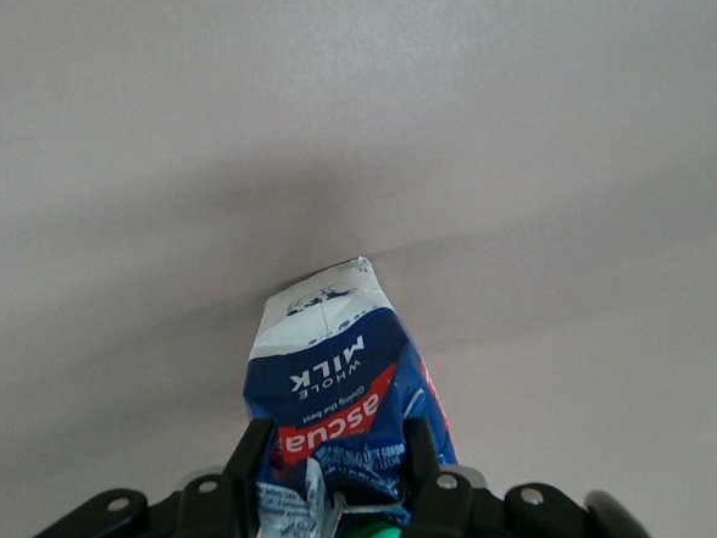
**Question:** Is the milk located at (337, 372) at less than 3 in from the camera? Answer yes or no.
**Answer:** no

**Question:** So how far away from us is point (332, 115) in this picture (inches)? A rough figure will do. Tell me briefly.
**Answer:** Point (332, 115) sits about 11 in away.

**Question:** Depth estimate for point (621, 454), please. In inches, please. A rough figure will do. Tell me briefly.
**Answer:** Maybe 15 in.

